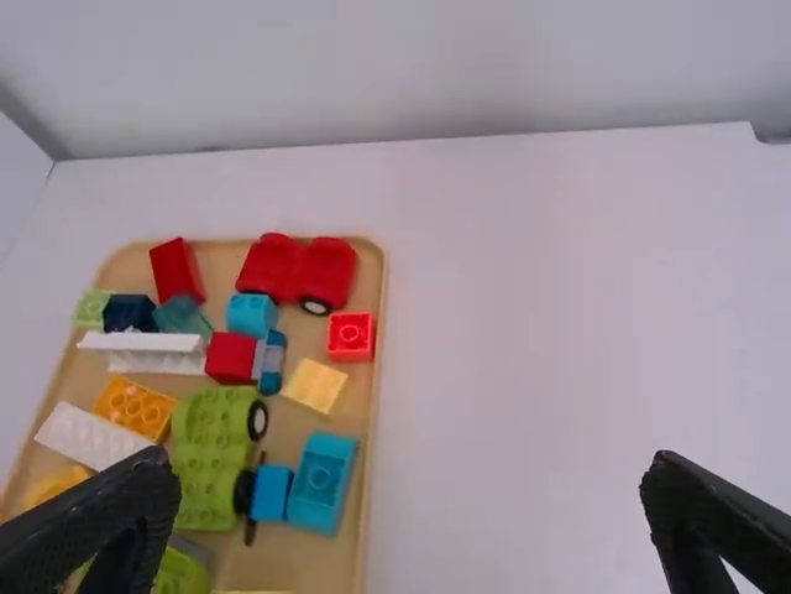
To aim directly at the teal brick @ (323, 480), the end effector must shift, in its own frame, down.
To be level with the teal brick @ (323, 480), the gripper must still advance 16 centimetres.
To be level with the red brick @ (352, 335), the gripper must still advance 25 centimetres.
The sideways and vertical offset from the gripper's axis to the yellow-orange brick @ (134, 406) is 20 centimetres left and 15 centimetres down.
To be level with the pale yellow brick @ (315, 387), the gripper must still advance 21 centimetres.
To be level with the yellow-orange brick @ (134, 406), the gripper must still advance 22 centimetres.
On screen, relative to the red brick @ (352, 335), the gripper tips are lower.
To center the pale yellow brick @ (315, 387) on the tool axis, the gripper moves 6 centimetres left and 13 centimetres down.
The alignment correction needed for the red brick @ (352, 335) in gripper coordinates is 4 centimetres left and 11 centimetres down.
